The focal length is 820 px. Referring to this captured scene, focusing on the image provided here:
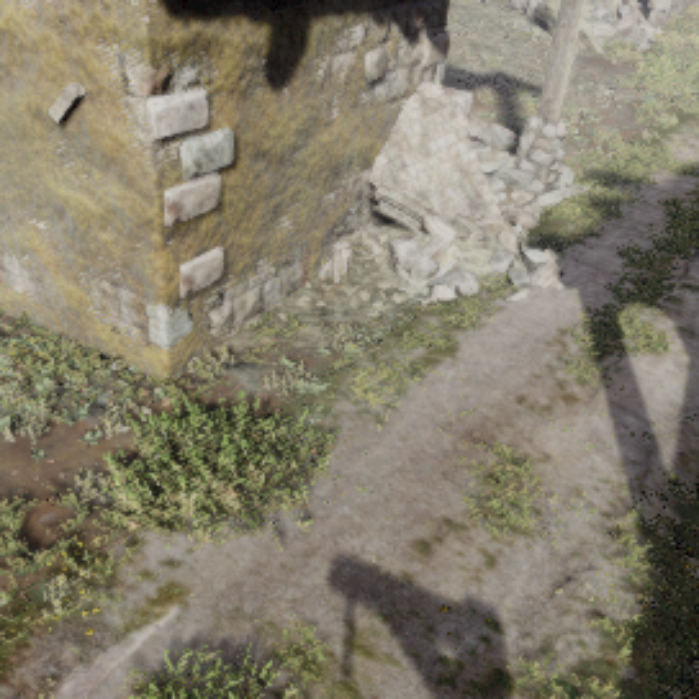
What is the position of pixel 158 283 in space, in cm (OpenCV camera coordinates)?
(-188, -64, 881)

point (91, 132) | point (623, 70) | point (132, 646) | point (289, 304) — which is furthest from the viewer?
point (623, 70)

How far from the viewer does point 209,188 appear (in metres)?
8.82

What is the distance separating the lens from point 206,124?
8.46 m

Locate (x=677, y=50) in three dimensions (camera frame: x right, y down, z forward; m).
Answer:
(8.49, -7.70, 20.65)

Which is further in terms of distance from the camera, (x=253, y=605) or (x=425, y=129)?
(x=425, y=129)

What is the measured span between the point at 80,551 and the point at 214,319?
321 cm

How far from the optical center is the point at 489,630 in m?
6.62

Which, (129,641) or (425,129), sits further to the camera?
(425,129)

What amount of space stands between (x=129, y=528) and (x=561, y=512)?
399 centimetres

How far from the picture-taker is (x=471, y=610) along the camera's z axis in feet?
22.3

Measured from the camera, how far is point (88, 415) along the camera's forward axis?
889cm

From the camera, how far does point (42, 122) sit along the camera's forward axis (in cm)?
866

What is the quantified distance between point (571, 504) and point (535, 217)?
21.0ft

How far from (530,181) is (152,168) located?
717cm

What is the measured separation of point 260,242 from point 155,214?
5.90 ft

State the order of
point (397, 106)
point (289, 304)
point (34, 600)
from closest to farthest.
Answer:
point (34, 600), point (289, 304), point (397, 106)

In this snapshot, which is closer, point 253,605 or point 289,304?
point 253,605

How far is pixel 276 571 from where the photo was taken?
23.3 ft

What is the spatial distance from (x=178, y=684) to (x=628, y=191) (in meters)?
10.9

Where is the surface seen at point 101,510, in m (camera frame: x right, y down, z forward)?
(-2.21, 1.49, 7.87)

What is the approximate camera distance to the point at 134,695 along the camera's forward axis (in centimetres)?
616

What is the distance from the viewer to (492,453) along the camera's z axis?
332 inches
